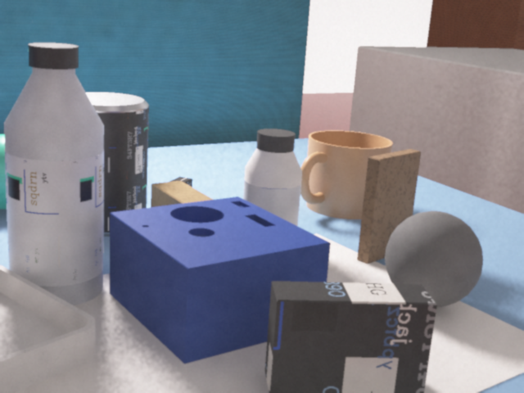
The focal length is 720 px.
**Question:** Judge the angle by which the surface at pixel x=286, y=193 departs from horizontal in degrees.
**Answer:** 90°

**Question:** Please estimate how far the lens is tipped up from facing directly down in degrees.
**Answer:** 74°

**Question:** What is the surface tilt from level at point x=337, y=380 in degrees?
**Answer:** 90°

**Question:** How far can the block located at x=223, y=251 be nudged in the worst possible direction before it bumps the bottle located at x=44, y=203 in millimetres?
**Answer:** 6 millimeters

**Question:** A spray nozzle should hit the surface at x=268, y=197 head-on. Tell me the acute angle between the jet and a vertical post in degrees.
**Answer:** 90°

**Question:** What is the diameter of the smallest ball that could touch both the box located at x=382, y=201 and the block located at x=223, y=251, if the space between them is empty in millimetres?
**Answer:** 101 millimeters

